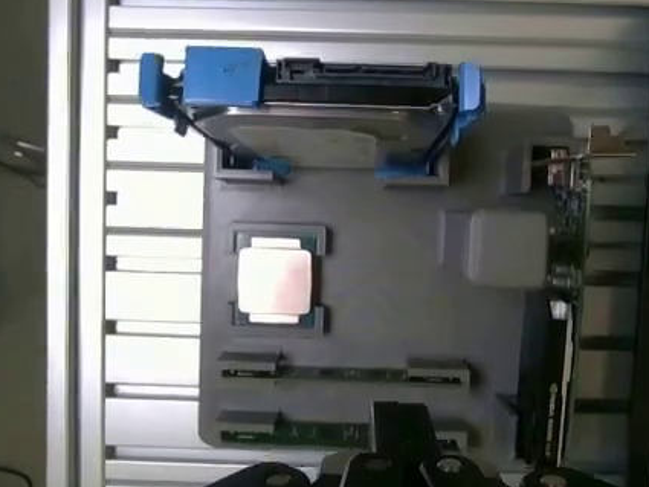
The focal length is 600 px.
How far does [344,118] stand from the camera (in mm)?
215

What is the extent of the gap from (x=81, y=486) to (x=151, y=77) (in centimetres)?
29.5

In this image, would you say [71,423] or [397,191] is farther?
[71,423]

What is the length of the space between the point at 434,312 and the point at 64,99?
0.849 ft

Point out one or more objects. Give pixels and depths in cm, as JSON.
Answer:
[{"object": "hard drive", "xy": [318, 127], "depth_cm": 23.2}, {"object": "green expansion card", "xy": [559, 292], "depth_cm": 28.7}, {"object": "gray tray", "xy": [381, 211], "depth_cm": 35.5}, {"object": "square processor chip", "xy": [277, 283], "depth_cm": 34.7}, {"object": "ram", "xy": [347, 374], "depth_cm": 35.9}, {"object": "blue bracket", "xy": [223, 78], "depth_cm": 20.5}]

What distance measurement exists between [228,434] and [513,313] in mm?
181

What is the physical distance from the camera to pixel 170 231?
0.376 m

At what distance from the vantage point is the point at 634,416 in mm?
344

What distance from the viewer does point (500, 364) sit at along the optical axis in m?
0.352

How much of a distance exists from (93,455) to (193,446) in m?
0.064

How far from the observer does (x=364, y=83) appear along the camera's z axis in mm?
207

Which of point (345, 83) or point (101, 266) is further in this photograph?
point (101, 266)

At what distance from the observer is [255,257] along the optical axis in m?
0.347

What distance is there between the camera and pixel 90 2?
0.373 metres

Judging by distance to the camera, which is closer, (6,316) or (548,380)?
(548,380)

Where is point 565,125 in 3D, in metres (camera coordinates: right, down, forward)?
(0.143, -0.070, 0.350)

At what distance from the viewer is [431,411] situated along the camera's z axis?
1.170 feet

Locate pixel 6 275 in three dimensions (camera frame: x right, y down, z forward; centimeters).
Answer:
(-65.1, 6.6, 125.1)
